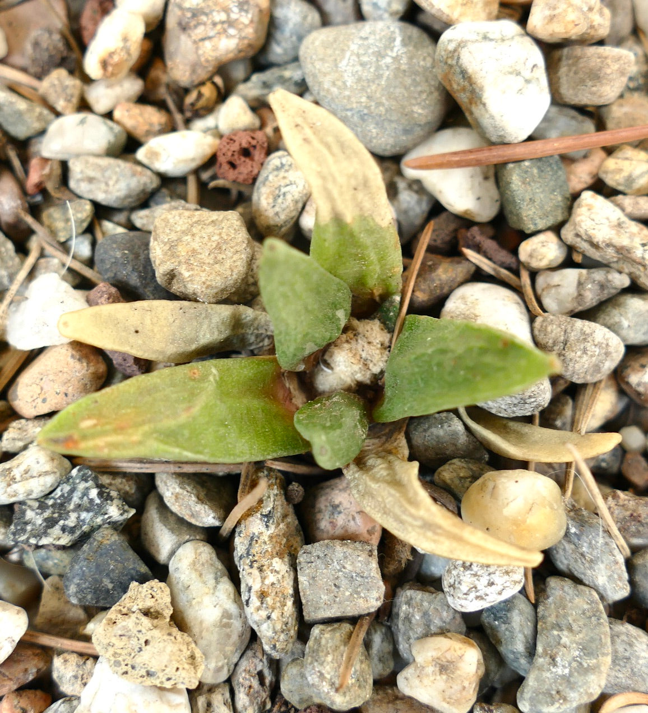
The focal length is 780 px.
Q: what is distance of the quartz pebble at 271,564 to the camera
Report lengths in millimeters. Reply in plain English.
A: Depth: 72 millimeters.
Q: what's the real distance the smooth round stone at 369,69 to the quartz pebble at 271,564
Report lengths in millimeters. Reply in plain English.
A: The distance is about 51 millimeters.
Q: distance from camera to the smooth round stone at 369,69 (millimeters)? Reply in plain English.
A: Looks like 82 millimeters.
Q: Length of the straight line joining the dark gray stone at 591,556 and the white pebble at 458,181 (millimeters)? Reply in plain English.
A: It comes to 40 millimeters.
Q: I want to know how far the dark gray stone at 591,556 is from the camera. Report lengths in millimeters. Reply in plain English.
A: I'd estimate 72 millimeters.
